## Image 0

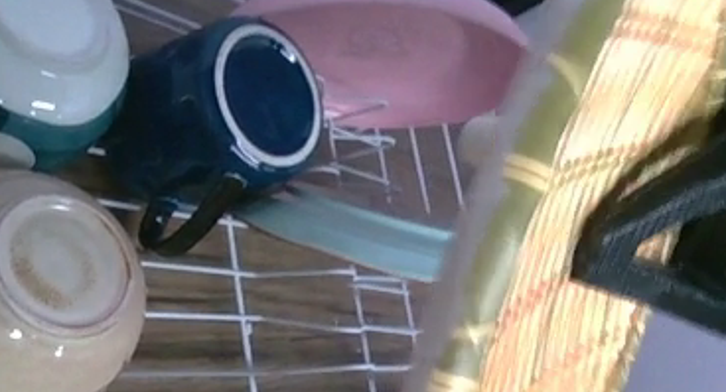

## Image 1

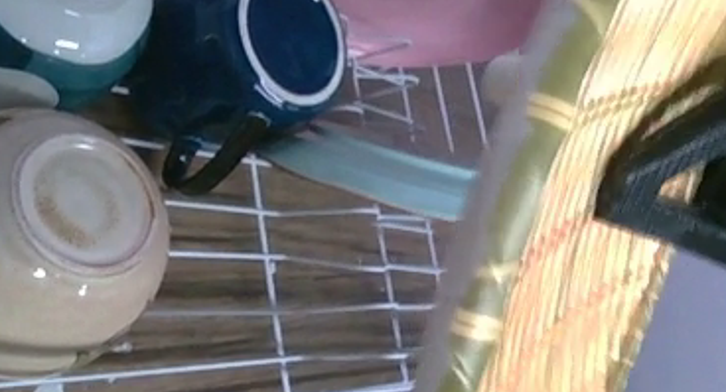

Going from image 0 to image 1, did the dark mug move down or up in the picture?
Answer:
up
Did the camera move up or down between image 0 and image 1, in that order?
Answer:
down
